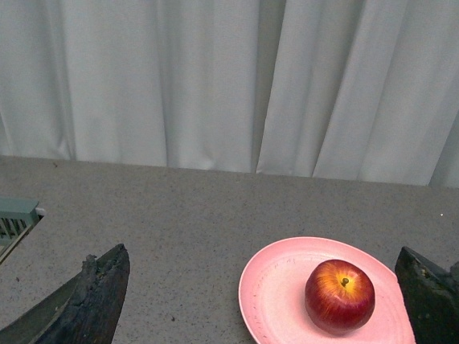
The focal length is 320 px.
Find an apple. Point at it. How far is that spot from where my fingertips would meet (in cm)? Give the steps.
Where the fingertips would meet: at (262, 256), depth ≈ 10.2 cm
Apple: at (338, 293), depth ≈ 35.8 cm
Forward = object depth - fingertip depth = 35.8 - 10.2 = 25.6 cm
Right of the fingertips ≈ 11.1 cm
Down from the fingertips ≈ 8.9 cm
Total distance = √(forward² + right² + down²) = √(25.6² + 11.1² + 8.9²) = 29.3 cm
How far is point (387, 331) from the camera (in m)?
0.392
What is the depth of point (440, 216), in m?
0.630
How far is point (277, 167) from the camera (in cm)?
71.5
